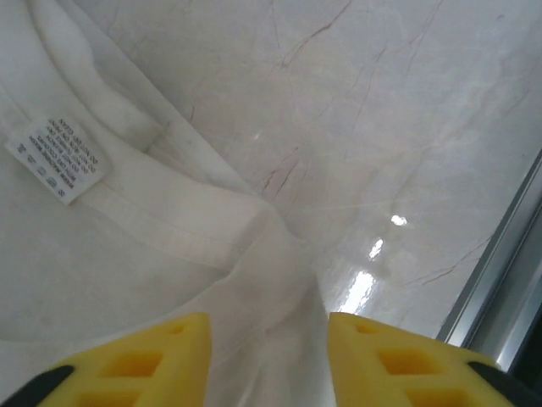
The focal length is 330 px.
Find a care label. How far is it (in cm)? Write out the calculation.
Location: (59, 157)
Edges: (30, 124), (92, 186)
Size in pixels = √((92 - 30)² + (186 - 124)²) = 88 px
Real size ≈ 3.7 cm
Distance = focal length · real size / size in pixels = 330 · 3.7 / 88 = 13.9 cm
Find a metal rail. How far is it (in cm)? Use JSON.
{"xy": [500, 280], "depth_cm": 14.8}
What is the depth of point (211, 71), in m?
0.148
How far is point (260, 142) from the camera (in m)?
0.146
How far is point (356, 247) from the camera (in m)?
0.144
